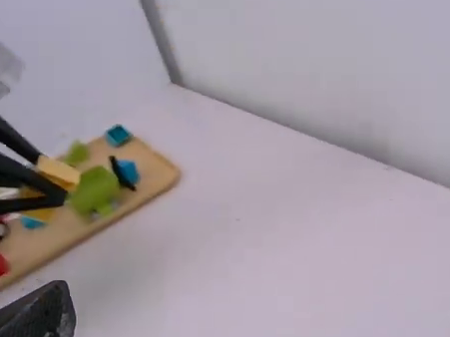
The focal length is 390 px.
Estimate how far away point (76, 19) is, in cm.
75.4
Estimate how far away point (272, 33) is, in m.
0.571
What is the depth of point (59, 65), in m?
0.757
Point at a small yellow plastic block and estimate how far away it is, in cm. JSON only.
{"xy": [54, 169], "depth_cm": 29.6}
